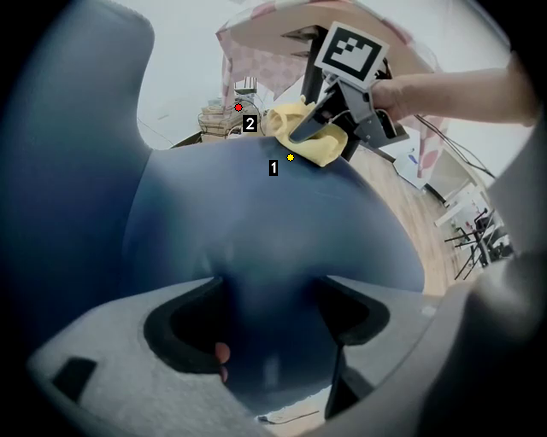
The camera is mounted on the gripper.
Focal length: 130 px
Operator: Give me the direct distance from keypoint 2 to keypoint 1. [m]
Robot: About 1.049 m.
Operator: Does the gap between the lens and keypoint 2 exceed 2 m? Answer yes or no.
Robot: no
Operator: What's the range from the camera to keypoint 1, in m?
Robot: Roughly 0.208 m.
